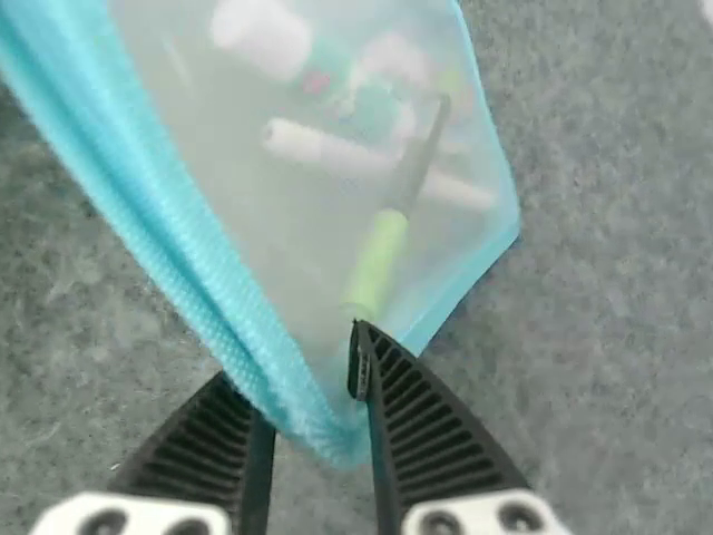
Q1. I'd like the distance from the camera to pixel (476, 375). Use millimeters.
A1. Estimated at 244 mm.

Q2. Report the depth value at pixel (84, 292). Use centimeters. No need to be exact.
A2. 20 cm.

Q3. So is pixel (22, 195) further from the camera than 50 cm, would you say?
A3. No.

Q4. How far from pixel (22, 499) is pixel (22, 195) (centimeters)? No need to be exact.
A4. Just about 12 cm.

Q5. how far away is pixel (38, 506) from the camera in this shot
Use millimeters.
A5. It's 188 mm away.

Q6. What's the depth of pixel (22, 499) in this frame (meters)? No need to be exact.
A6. It's roughly 0.19 m from the lens.

